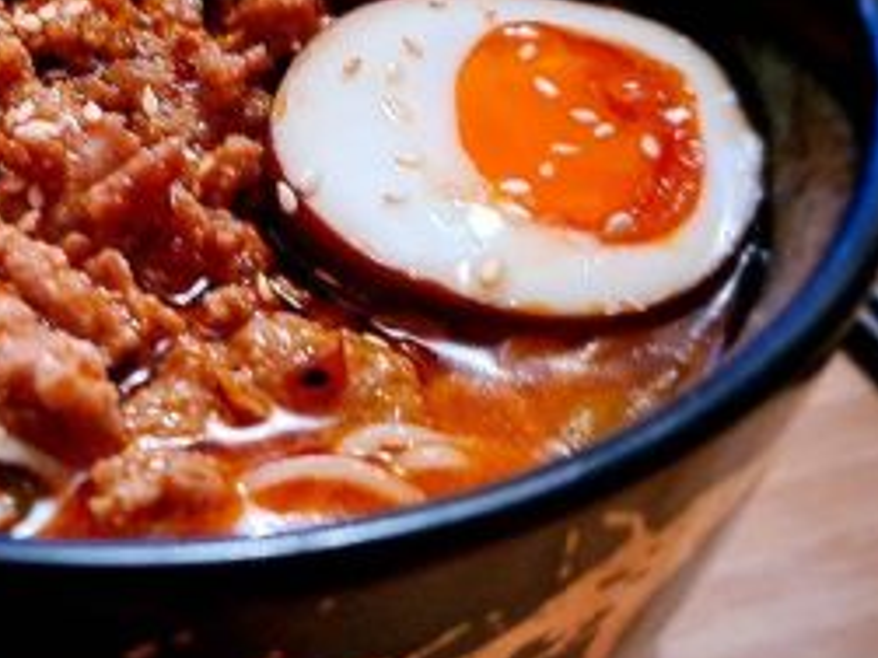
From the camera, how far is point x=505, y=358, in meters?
The z-distance from the camera to point x=505, y=358 is 0.296 meters.
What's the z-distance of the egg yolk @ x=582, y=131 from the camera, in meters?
Seen from the camera, the egg yolk @ x=582, y=131 lies at a depth of 0.314 meters.
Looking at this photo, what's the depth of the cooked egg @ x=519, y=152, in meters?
In this image, the depth of the cooked egg @ x=519, y=152 is roughly 0.312 meters.
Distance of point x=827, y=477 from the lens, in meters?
The estimated depth of point x=827, y=477 from the camera is 0.326 meters.
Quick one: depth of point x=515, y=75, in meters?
Looking through the camera, point x=515, y=75 is about 0.319 meters away.
